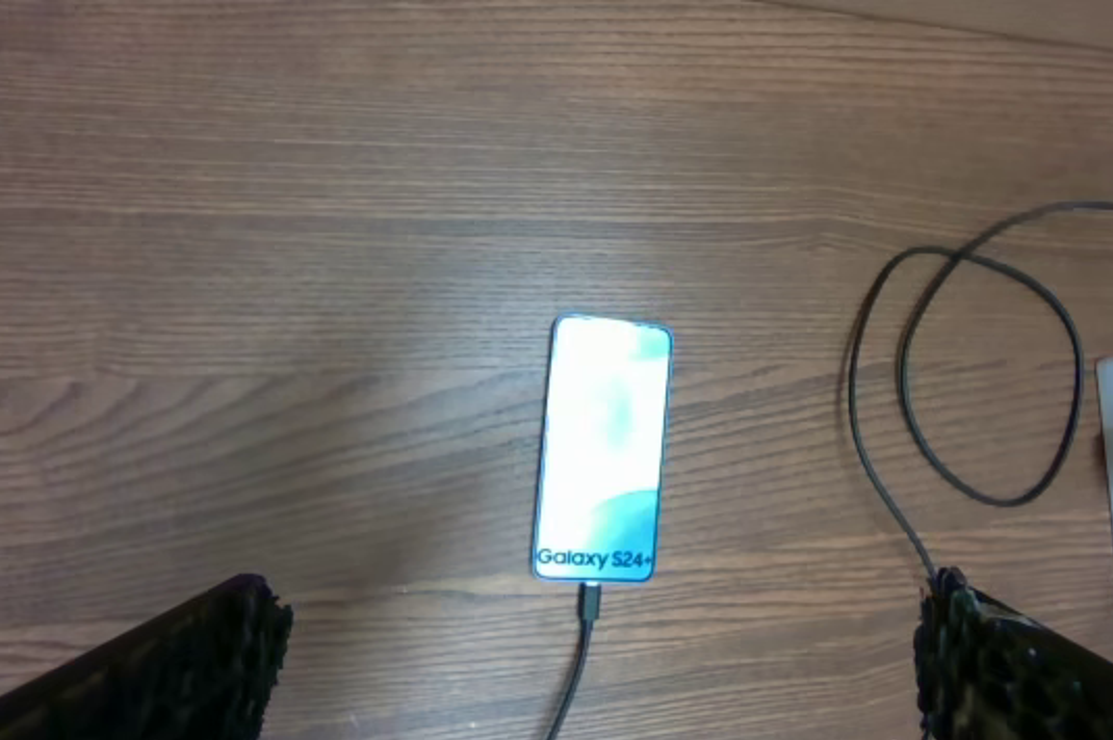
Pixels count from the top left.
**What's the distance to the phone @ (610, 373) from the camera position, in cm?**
In camera coordinates, the phone @ (610, 373) has a depth of 41.6 centimeters.

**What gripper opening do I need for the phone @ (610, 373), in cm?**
The phone @ (610, 373) is approximately 7.6 centimeters in width.

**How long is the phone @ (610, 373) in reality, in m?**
The span of the phone @ (610, 373) along its longest direction is 0.157 meters.

